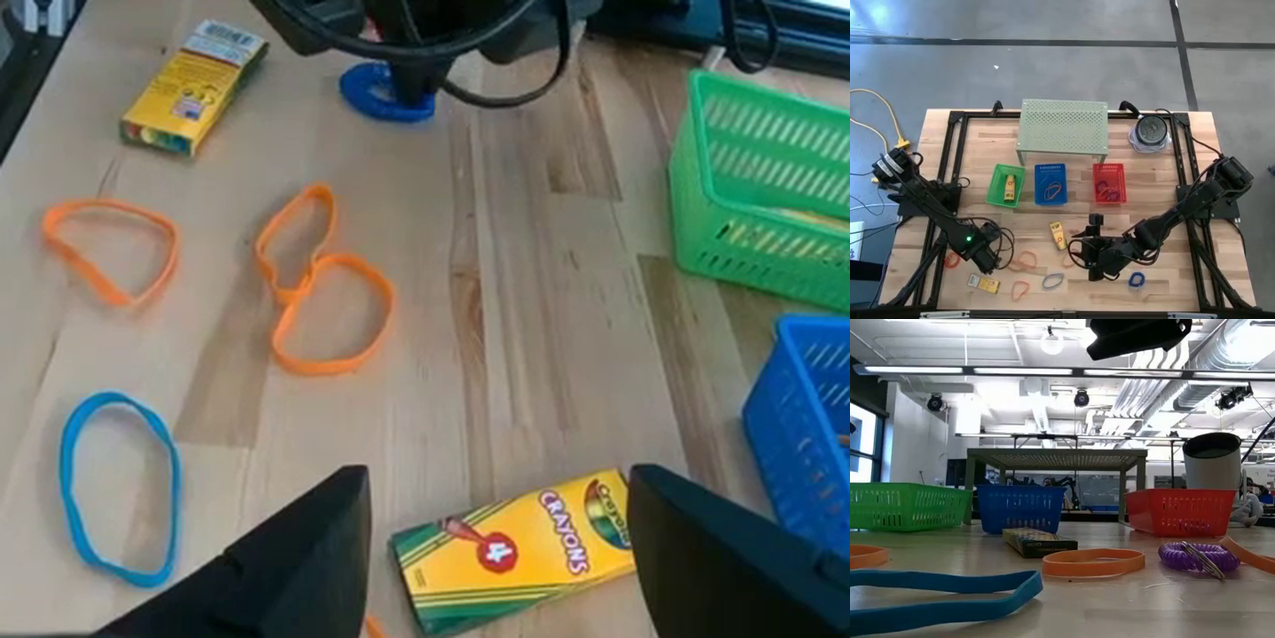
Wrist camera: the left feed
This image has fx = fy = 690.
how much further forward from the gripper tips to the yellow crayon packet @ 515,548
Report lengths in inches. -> The along-axis distance from the fingertips to the yellow crayon packet @ 515,548 works out to 4.5 inches.
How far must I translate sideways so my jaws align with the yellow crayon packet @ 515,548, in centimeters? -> The lateral move that lines the hand up with the yellow crayon packet @ 515,548 is 1.4 centimeters to the right.
